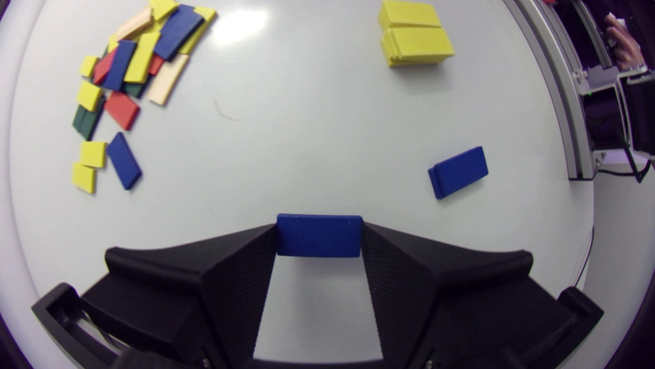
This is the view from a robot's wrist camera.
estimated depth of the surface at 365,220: 14.0 cm
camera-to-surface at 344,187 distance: 14.0 cm
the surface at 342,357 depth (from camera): 13.7 cm
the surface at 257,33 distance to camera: 14.0 cm
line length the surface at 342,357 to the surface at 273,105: 19.3 cm
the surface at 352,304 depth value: 13.8 cm
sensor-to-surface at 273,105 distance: 13.9 cm
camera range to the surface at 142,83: 13.1 cm
